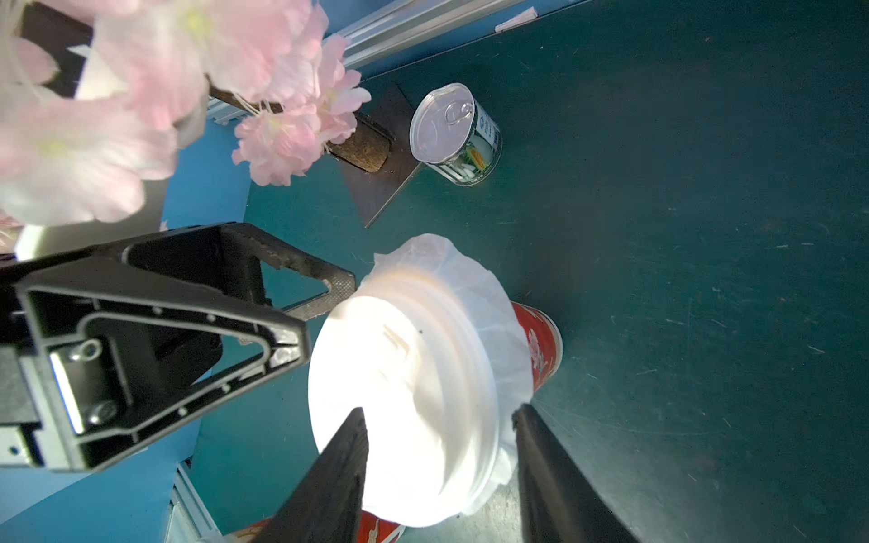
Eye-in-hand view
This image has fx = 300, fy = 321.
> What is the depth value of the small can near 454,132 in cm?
28.7 cm
